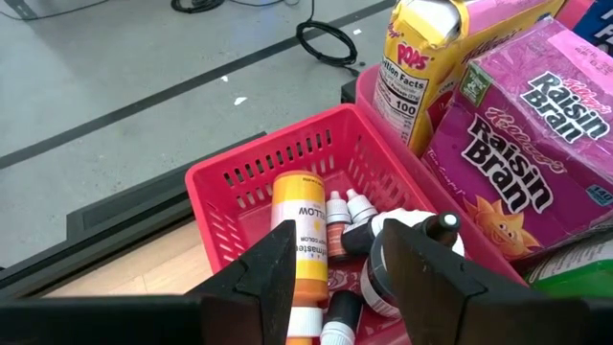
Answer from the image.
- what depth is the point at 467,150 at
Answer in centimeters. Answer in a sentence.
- The camera sees the point at 467,150 at a depth of 15 centimeters.
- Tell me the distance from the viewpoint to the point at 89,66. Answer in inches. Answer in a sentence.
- The depth of the point at 89,66 is 61 inches.
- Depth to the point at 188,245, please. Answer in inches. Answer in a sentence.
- Measured from the camera, the point at 188,245 is 8 inches away.
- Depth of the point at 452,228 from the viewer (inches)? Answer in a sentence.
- The depth of the point at 452,228 is 3 inches.
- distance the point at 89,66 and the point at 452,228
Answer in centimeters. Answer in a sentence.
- The direct distance between the point at 89,66 and the point at 452,228 works out to 195 centimeters.
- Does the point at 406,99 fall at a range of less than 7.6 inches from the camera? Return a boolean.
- true
